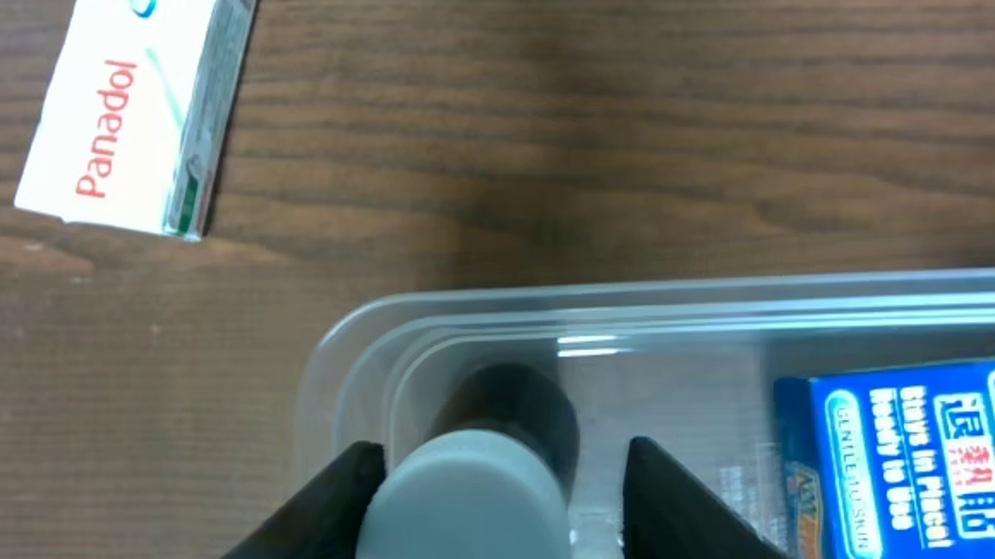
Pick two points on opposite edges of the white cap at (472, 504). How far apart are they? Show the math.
Actual span ≈ 2.7 cm
Endpoints: (371, 504), (565, 504)
Span in pixels = 565 - 371 = 194 px
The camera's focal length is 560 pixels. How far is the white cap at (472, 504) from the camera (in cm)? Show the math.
Distance from the camera = focal length · actual span / span in pixels = 560 · 2.7 / 194 = 7.8 cm
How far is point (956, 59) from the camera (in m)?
0.199
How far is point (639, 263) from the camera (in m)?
0.194
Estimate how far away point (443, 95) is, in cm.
20.8
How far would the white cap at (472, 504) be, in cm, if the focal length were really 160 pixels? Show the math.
Distance from the camera = focal length · actual span / span in pixels = 160 · 2.7 / 194 = 2.2 cm
